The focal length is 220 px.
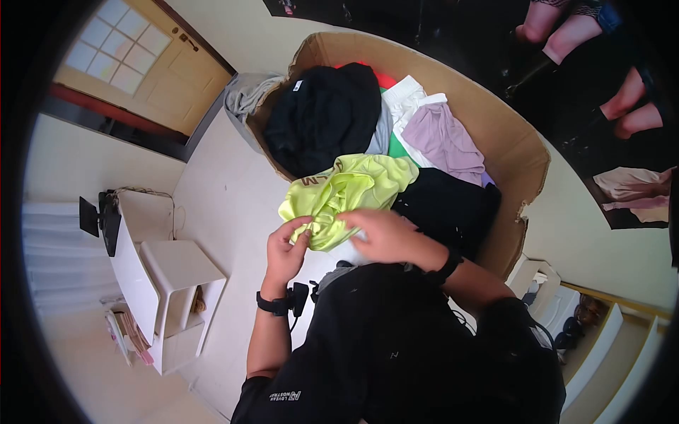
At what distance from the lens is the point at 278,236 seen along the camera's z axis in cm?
34.6

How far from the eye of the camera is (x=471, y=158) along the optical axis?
23.71 inches

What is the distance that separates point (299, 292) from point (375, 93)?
53.7 cm

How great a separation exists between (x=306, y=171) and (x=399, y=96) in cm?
35.3

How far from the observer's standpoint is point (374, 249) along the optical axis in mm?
334

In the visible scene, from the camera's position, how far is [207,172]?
158.6 centimetres

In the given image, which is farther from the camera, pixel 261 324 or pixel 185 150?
pixel 185 150

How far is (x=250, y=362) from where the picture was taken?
31.7 cm

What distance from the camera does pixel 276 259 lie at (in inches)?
13.55

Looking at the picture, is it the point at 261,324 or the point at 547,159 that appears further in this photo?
the point at 547,159

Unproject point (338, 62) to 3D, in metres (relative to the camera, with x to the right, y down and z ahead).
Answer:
(-0.061, -0.576, 0.650)

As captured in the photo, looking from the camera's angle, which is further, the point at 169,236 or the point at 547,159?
the point at 169,236

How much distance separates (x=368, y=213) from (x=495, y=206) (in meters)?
0.52

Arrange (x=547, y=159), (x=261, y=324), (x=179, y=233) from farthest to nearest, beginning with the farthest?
(x=179, y=233)
(x=547, y=159)
(x=261, y=324)

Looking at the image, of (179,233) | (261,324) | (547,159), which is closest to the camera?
(261,324)

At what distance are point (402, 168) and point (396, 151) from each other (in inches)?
3.15

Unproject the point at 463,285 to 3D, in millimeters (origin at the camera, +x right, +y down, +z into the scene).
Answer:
(179, 109, 314)

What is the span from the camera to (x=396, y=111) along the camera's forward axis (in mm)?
560

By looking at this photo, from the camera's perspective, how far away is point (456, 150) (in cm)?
59.3

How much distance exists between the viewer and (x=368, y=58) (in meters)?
0.57

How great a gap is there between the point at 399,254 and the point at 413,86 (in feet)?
1.70

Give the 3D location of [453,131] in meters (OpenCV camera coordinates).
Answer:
(0.298, -0.263, 0.570)

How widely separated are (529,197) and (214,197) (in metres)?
1.99
